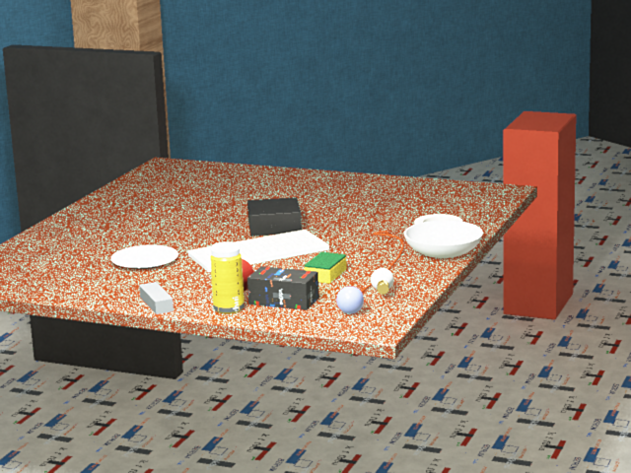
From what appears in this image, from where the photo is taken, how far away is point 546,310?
5102mm

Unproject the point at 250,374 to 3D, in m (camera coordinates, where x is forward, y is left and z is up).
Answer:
(4.766, 0.198, -0.425)

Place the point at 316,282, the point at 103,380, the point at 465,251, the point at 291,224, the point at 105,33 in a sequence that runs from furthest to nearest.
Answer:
1. the point at 105,33
2. the point at 103,380
3. the point at 291,224
4. the point at 465,251
5. the point at 316,282

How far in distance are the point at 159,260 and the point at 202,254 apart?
0.336 feet

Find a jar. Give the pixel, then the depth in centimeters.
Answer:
(227,278), 322.3 centimeters

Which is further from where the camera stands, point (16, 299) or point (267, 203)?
point (267, 203)

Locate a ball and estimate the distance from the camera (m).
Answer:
(350,300), 3.197 m

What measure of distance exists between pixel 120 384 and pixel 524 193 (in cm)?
146.3

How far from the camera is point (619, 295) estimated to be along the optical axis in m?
5.299

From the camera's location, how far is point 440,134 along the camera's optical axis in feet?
22.176

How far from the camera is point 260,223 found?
3.730m

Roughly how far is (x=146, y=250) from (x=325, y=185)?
2.188ft

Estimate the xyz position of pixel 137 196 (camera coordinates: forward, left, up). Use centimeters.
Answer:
(408.9, 46.9, 10.5)

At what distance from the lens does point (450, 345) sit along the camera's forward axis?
4932mm

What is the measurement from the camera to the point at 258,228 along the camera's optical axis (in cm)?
373.3

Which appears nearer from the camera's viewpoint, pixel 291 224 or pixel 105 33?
pixel 291 224

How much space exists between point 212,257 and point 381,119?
3.405m

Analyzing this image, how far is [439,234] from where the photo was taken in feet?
11.934

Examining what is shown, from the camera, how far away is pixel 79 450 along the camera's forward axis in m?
4.309
